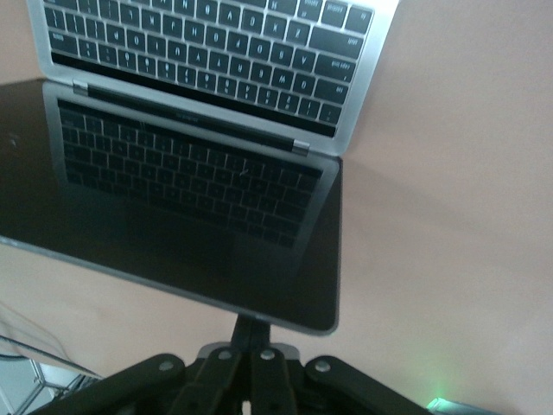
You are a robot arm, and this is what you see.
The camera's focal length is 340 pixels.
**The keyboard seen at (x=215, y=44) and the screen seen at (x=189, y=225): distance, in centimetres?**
17.8 centimetres

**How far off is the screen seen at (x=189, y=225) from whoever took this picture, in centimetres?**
17.5 centimetres

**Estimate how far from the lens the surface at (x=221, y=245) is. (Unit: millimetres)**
166 millimetres

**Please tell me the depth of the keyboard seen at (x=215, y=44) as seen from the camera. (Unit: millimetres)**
277 millimetres

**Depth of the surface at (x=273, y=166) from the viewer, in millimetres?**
265 millimetres

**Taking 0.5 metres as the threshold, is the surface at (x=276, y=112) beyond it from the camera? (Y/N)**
N

